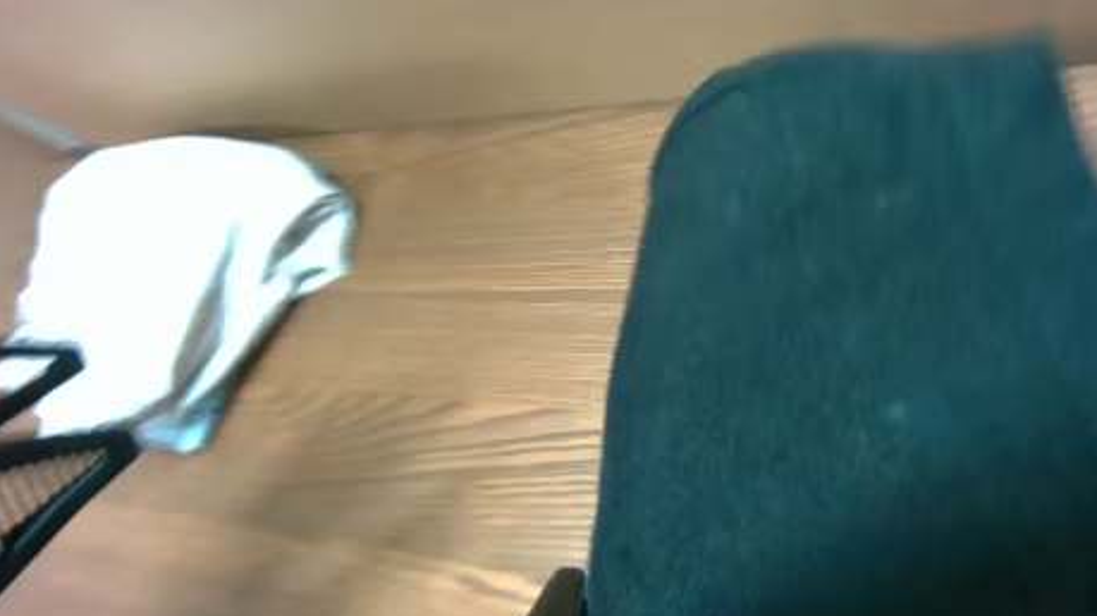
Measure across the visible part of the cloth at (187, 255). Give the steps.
Real span: about 27.6 cm
Endpoints: (162, 444), (203, 136)
Span in pixels = sqrt((203 - 162)^2 + (444 - 136)^2) = 311 px
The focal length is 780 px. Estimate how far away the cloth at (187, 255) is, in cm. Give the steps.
Depth = focal length * real span / span in pixels = 780 * 27.6 / 311 = 69.2 cm
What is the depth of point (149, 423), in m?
0.63
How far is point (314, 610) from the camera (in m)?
0.59
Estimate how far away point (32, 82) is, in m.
0.71
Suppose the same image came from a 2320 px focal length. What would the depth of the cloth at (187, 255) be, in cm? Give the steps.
Depth = focal length * real span / span in pixels = 2320 * 27.6 / 311 = 205.9 cm
